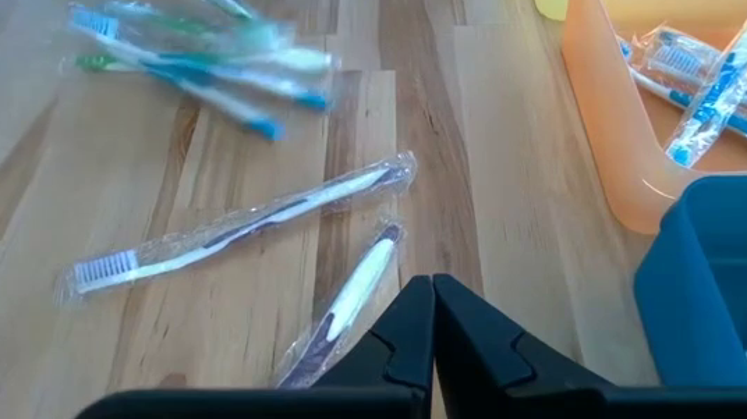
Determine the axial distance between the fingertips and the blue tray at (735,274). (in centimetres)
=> About 10.9 centimetres, forward only.
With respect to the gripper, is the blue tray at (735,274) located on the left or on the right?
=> The blue tray at (735,274)? right.
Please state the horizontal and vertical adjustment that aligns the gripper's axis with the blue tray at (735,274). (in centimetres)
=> You'd move 16.4 centimetres right and 5.5 centimetres down.
